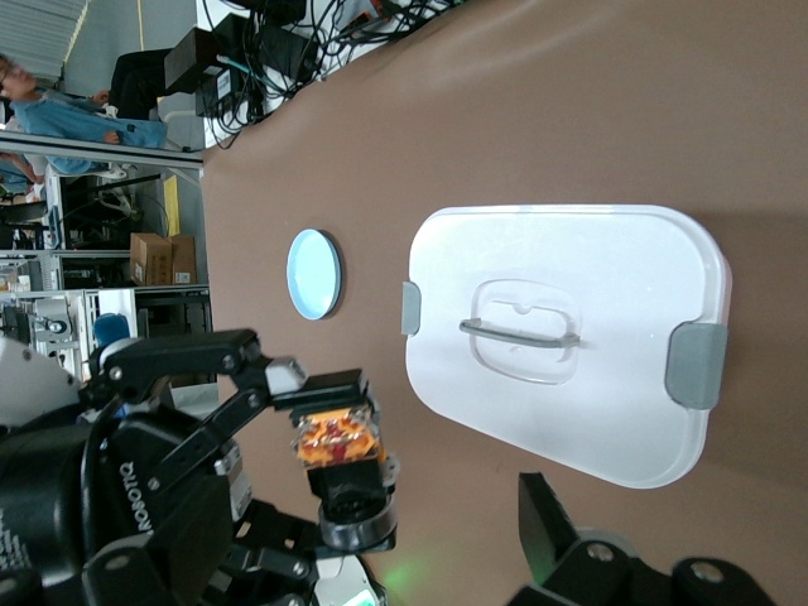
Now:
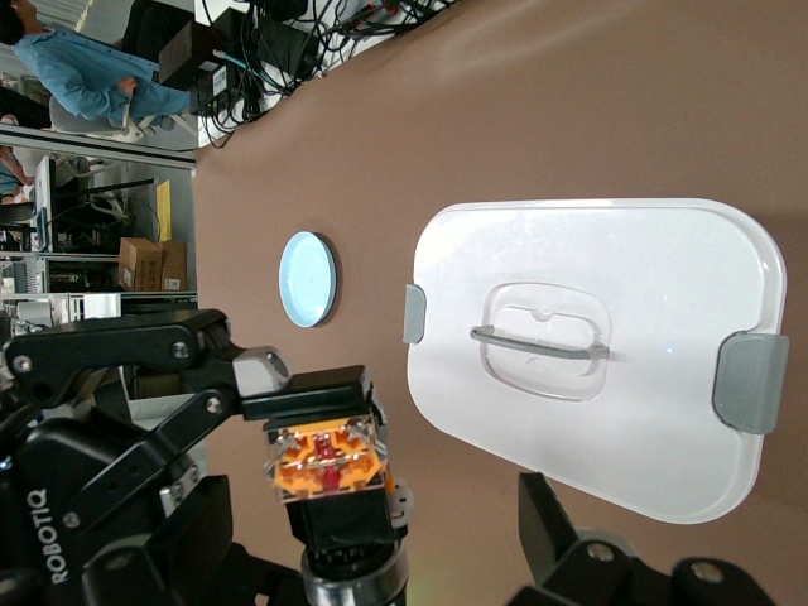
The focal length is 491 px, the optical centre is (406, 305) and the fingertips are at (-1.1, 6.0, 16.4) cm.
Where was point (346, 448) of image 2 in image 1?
[349, 430]
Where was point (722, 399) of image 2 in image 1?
[673, 381]
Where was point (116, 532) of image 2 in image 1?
[184, 492]
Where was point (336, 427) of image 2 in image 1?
[341, 414]
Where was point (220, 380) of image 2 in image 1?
[256, 382]
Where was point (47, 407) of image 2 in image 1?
[130, 403]
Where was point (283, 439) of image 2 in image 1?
[303, 425]
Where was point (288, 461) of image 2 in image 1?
[307, 440]
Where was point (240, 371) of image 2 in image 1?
[271, 376]
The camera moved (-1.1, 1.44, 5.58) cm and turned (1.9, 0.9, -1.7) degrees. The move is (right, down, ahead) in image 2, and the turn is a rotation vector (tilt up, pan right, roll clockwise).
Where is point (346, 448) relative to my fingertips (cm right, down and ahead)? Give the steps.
Same point in image 1: (349, 430)
Lens distortion: small
Corrected for the turn = (349, 430) rotated by (-1.9, -0.9, 1.7) degrees = (337, 446)
Shift in x = 337 - 346 = -9 px, too small to triangulate
Depth ~ 15.1 cm
Right of the camera = (x - centre x) * depth / focal length = (346 - 406) * 15.1 / 491 = -1.8 cm
Down from the camera = (y - centre y) * depth / focal length = (448 - 305) * 15.1 / 491 = 4.4 cm
From the fingertips = (right, down, depth) - fingertips = (-1.8, 4.4, 15.1) - (-1.1, 6.0, 16.4) = (-0.7, -1.6, -1.3) cm
Would the fingertips close on that exact spot? maybe
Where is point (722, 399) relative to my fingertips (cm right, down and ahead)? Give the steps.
Same point in image 1: (673, 381)
Lens distortion: small
Corrected for the turn = (673, 381) rotated by (-1.9, -0.9, 1.7) degrees = (662, 405)
Shift in x = 662 - 722 = -60 px
Pixels from centre = 662 - 406 = 256 px
Depth = (focal length * move right - pixels from centre * move ahead) / shift = (491 * (-1.1) - 256 * 5.58) / (-60) = (-540.1 - 1428.48) / (-60) = -1968.58 / (-60) = 32.8 cm
Right of the camera ~ 21.4 cm
Down from the camera ~ 6.4 cm
From the fingertips = (right, down, depth) - fingertips = (21.4, 6.4, 32.8) - (-1.1, 6.0, 16.4) = (22.5, 0.4, 16.4) cm
Would the fingertips close on that exact spot? no
